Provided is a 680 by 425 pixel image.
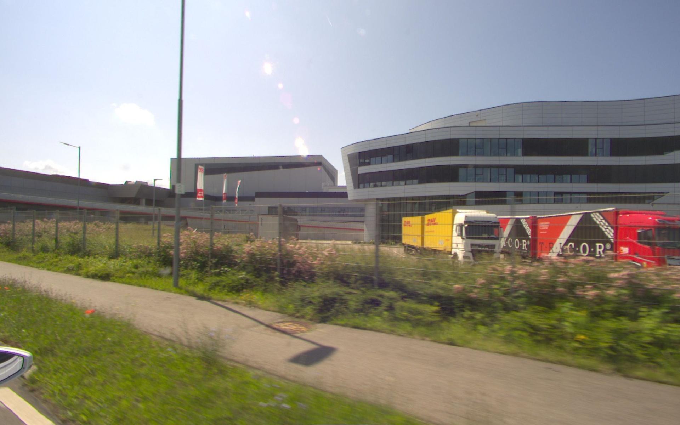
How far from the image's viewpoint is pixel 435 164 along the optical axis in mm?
56517

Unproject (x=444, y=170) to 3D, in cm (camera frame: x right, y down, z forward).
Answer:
(1680, -757, 5604)

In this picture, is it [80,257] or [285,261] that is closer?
[285,261]

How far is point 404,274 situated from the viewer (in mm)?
6572

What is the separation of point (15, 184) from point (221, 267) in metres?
97.7

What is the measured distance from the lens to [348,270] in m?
7.24

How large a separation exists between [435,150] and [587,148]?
22.8m

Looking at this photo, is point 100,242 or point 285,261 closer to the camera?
point 285,261

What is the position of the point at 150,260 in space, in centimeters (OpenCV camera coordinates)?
(-604, 126, 1105)

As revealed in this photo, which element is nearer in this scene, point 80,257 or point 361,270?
point 361,270

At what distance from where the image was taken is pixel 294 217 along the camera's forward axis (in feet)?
25.8

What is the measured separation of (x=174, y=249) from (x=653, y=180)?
67.2 meters

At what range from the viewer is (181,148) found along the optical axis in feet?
28.5

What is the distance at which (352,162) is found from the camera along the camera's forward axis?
68.2 metres

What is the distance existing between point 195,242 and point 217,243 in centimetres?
68

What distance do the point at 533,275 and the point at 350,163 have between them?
6415cm

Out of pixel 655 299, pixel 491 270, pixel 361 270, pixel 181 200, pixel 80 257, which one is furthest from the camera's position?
pixel 80 257

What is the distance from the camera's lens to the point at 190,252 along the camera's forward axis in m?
9.98

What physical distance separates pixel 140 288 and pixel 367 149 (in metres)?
59.3

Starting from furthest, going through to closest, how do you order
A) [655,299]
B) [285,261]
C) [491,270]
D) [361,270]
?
1. [285,261]
2. [361,270]
3. [491,270]
4. [655,299]

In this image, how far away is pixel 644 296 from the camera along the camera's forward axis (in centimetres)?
477

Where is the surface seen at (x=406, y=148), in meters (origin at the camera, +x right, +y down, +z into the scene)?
(11.40, -11.66, 60.15)

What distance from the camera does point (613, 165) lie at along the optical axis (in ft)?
175
